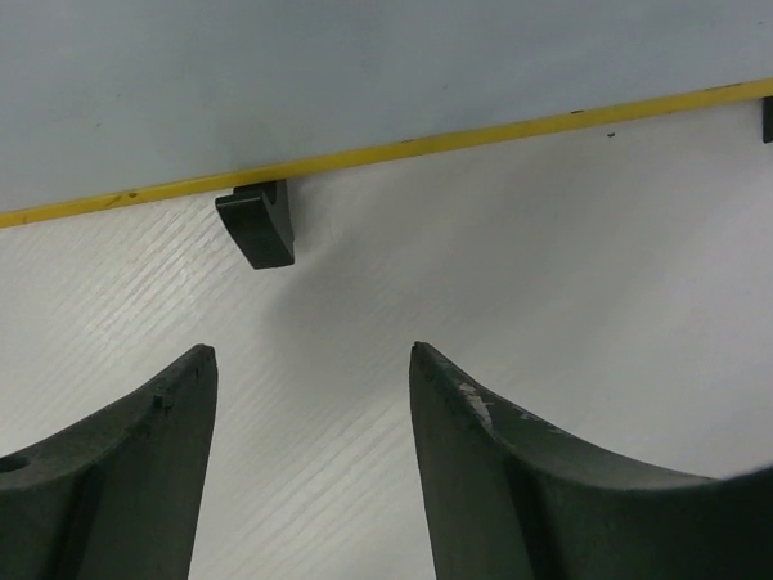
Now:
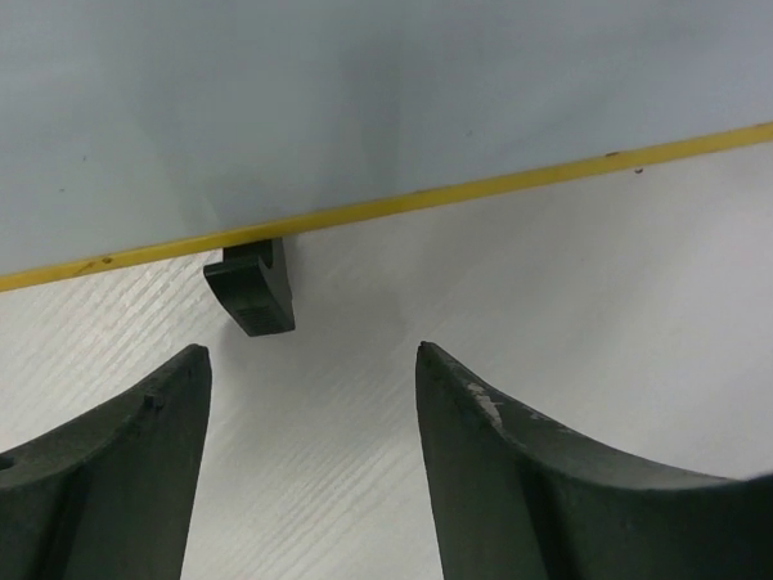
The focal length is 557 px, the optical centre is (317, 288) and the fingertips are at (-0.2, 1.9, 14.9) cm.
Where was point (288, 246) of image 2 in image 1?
[291, 186]
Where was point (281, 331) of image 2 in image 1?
[282, 264]
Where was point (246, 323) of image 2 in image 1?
[251, 254]
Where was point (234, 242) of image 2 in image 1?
[244, 182]
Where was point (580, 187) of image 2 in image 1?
[553, 145]
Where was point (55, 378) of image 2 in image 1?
[84, 306]
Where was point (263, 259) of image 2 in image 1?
[266, 194]
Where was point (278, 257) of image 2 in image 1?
[281, 196]
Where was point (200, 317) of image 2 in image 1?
[212, 254]
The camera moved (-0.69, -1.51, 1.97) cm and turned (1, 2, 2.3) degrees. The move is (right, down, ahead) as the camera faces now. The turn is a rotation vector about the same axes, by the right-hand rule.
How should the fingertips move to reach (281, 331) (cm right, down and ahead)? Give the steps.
In image 1: (282, 264)
Lens distortion: small
With the camera's turn undone = (282, 264) rotated by (-1, -2, -2.3) degrees = (262, 275)
Parallax in y = 275 − 331 = -56 px
Pixels from centre = 275 − 288 = -13 px
Depth = (focal length × move down − pixels from centre × move ahead) / parallax = (557 × (-1.51) − (-13) × 1.97) / (-56) = (-841.07 − (-25.61)) / (-56) = -815.46 / (-56) = 14.6 cm
Right of the camera = (x − centre x) × depth / focal length = (281 − 317) × 14.6 / 557 = -0.9 cm
Down from the camera = (y − centre y) × depth / focal length = (331 − 288) × 14.6 / 557 = 1.1 cm
From the fingertips = (right, down, depth) − fingertips = (-0.9, 1.1, 14.6) − (-0.2, 1.9, 14.9) = (-0.7, -0.8, -0.3) cm
Between the fingers? yes
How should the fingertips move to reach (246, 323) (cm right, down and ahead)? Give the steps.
In image 1: (251, 254)
Lens distortion: small
With the camera's turn undone = (251, 254) rotated by (-1, -2, -2.3) degrees = (230, 267)
Parallax in y = 267 − 323 = -56 px
Pixels from centre = 267 − 288 = -21 px
Depth = (focal length × move down − pixels from centre × move ahead) / parallax = (557 × (-1.51) − (-21) × 1.97) / (-56) = (-841.07 − (-41.37)) / (-56) = -799.7 / (-56) = 14.3 cm
Right of the camera = (x − centre x) × depth / focal length = (246 − 317) × 14.3 / 557 = -1.8 cm
Down from the camera = (y − centre y) × depth / focal length = (323 − 288) × 14.3 / 557 = 0.9 cm
From the fingertips = (right, down, depth) − fingertips = (-1.8, 0.9, 14.3) − (-0.2, 1.9, 14.9) = (-1.6, -1.0, -0.6) cm
Between the fingers? maybe
